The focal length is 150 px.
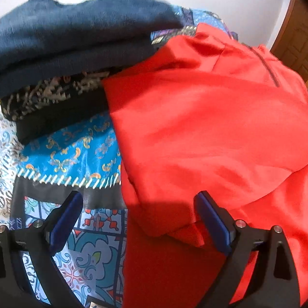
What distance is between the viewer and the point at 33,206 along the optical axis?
143 millimetres

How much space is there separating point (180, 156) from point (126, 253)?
0.100m

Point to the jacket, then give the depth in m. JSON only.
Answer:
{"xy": [211, 131], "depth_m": 0.142}

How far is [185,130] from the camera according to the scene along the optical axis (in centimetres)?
14.3

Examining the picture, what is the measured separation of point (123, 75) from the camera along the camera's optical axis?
5.86 inches

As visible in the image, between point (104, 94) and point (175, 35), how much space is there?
0.204 m

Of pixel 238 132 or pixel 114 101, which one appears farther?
pixel 114 101

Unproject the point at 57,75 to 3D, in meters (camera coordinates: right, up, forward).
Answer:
(-0.086, 0.073, 0.101)

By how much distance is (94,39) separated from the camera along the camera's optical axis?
3.31 inches

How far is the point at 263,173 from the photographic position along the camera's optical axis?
0.390 feet

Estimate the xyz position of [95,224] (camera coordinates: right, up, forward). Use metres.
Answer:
(-0.064, -0.080, 0.144)

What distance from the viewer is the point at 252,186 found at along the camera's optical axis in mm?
112

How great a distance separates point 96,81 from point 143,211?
14.9 cm

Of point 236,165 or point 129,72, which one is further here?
point 129,72

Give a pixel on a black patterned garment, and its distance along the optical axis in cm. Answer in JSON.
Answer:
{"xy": [47, 102], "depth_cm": 14.0}

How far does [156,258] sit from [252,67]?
31.1 cm

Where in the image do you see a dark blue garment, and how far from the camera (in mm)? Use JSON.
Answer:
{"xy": [54, 44], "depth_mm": 69}

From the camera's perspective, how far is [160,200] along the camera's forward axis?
0.357ft

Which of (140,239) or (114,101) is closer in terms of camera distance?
(140,239)

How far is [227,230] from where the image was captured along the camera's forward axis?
0.067 m

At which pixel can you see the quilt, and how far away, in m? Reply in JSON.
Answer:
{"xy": [71, 153], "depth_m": 0.181}

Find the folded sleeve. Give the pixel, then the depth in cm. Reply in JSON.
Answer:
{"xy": [168, 214], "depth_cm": 10.6}
